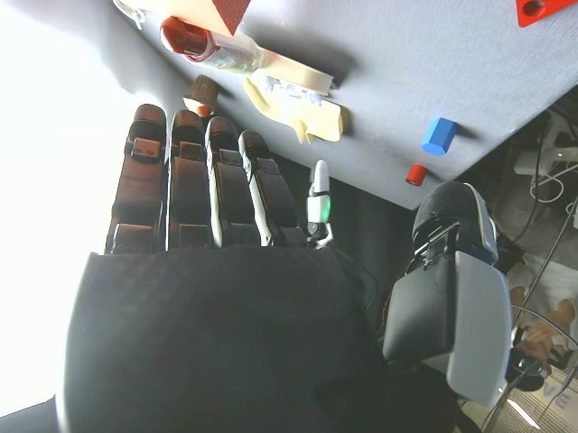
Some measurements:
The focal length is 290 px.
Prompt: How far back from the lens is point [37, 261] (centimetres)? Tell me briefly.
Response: That's 51.1 centimeters.

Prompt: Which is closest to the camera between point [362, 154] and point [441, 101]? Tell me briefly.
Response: Point [441, 101] is in front.

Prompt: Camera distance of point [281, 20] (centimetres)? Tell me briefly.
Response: It's about 33.2 centimeters away.

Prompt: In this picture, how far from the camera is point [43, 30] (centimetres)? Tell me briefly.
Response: I'd say 43.2 centimeters.

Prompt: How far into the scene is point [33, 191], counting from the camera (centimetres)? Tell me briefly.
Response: 49.5 centimeters from the camera.

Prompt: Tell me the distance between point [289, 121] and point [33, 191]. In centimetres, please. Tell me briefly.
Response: 49.2 centimeters

